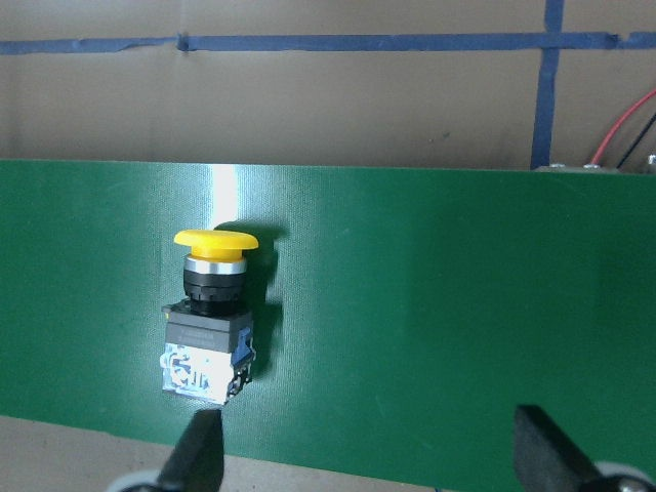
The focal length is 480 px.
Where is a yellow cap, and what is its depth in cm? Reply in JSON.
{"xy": [221, 246], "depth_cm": 22.8}
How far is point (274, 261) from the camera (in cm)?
24.5
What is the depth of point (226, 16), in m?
0.322
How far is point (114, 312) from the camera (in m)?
0.263
